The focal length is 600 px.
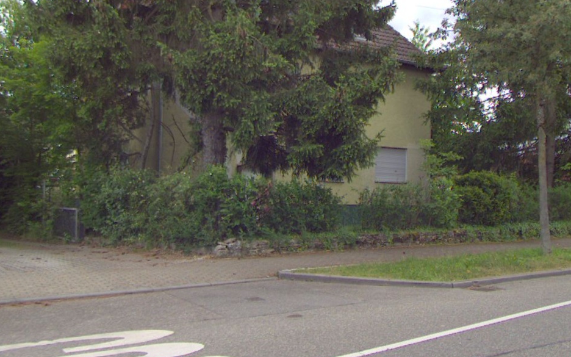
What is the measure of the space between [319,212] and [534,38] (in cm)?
561

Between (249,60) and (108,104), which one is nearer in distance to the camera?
(249,60)

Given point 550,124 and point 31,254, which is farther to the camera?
point 550,124

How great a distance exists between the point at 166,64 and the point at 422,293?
332 inches

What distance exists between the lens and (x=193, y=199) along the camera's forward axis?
1293 cm

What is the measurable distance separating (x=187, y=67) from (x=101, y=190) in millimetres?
5093

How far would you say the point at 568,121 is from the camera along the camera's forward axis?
24.2 metres

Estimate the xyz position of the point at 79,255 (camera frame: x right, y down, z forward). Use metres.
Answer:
(-4.27, 1.53, 12.25)

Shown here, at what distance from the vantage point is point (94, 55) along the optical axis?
1304 cm

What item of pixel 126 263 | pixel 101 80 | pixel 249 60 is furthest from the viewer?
pixel 101 80

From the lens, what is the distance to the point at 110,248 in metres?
14.2

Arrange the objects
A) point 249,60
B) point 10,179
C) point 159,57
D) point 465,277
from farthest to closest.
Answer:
point 10,179, point 159,57, point 249,60, point 465,277

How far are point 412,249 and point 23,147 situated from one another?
654 inches

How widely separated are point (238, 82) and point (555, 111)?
40.9 feet

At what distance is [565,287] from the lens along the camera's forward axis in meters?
9.28

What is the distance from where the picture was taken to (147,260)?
1162 centimetres

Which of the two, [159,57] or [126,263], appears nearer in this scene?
[126,263]

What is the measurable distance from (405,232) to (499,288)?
589 cm

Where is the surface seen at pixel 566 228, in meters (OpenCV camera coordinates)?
(8.51, 1.45, 18.71)

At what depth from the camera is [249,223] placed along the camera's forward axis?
12878mm

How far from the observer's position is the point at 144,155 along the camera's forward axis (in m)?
20.0

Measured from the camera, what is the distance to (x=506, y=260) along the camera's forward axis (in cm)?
1175

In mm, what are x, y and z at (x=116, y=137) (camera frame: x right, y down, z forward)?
(-5070, -1180, 17731)
